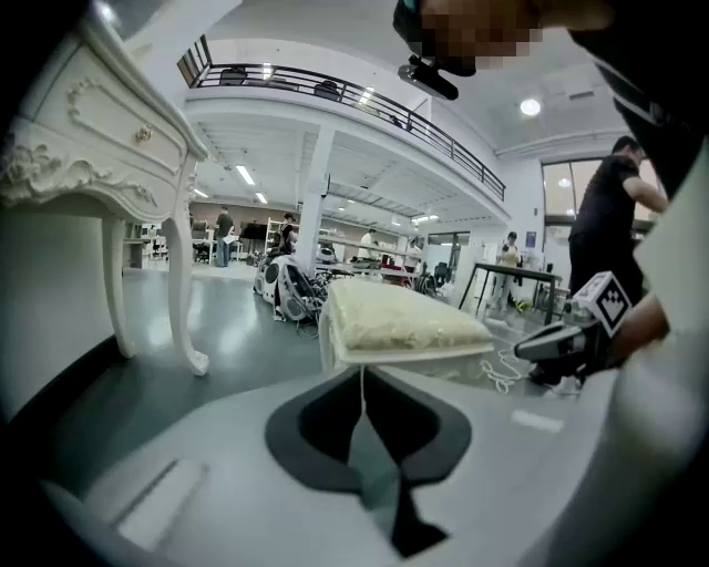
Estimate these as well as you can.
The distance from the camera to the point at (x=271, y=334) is 87 centimeters.
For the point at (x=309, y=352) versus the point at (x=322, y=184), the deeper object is the point at (x=322, y=184).
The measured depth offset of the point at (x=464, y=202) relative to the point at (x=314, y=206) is 137 centimeters.
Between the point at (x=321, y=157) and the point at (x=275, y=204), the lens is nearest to the point at (x=321, y=157).
